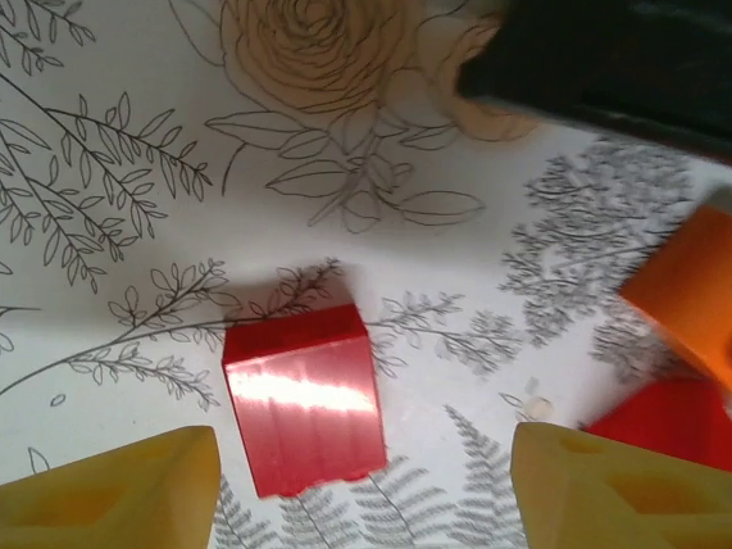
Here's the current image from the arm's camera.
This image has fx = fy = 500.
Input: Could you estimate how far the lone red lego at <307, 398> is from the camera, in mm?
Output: 109mm.
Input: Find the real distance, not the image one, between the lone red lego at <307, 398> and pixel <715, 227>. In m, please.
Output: 0.110m.
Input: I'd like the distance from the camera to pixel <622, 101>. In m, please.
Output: 0.078m.
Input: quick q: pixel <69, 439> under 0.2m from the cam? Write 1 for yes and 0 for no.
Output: 1
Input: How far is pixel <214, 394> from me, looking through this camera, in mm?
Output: 122mm.
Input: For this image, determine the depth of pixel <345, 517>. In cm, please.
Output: 14.3cm.
